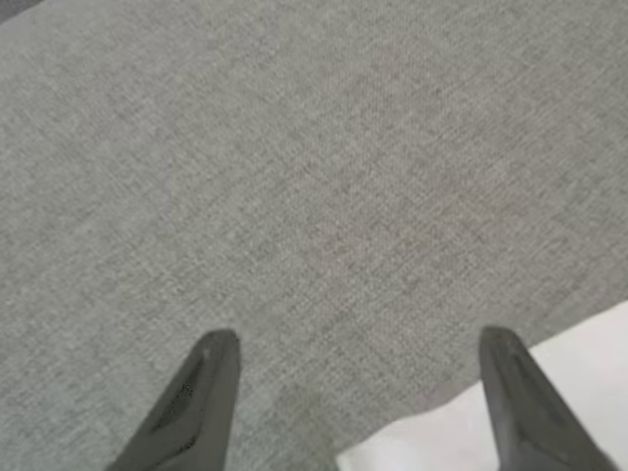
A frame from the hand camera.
Give me the depth of the spot at pixel (274,179). Roughly 13.9 cm.
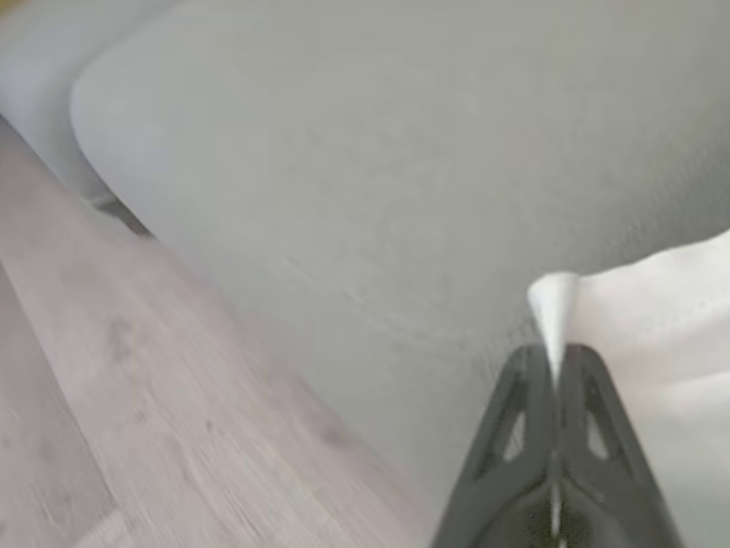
Give me the depth of the spot at pixel (52,251). Roughly 171.2 cm.
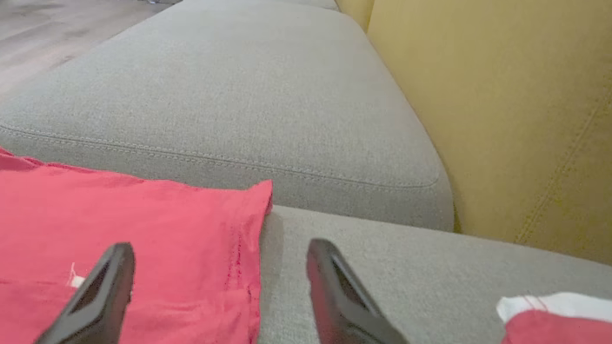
Give me the depth of the yellow backrest at (569,47). Roughly 41.6 cm.
